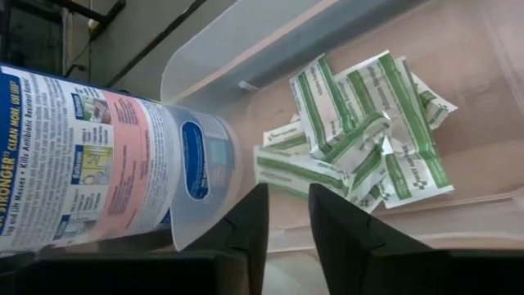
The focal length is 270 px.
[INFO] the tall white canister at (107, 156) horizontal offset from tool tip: Left by 10.0 centimetres.
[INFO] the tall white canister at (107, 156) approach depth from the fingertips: 4.0 centimetres.
